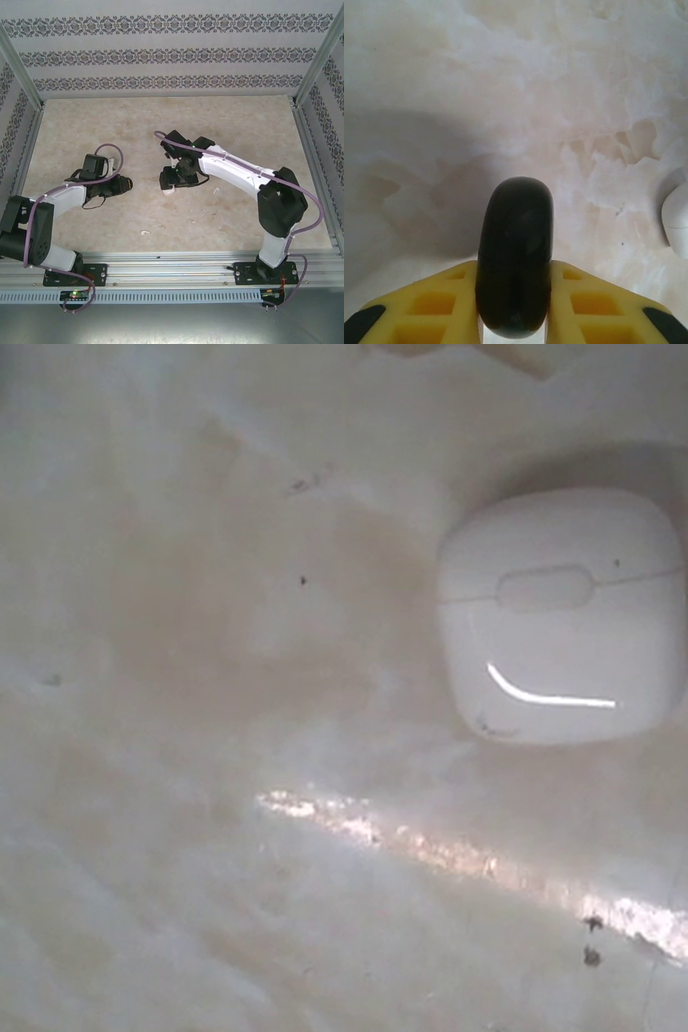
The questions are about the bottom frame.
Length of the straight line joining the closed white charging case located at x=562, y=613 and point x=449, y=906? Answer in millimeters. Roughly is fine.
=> 79
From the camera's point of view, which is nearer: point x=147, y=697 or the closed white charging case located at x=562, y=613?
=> closed white charging case located at x=562, y=613
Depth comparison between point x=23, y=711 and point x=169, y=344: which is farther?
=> point x=23, y=711
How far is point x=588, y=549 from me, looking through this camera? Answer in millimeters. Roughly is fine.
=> 144
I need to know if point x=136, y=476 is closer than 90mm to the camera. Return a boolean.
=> false
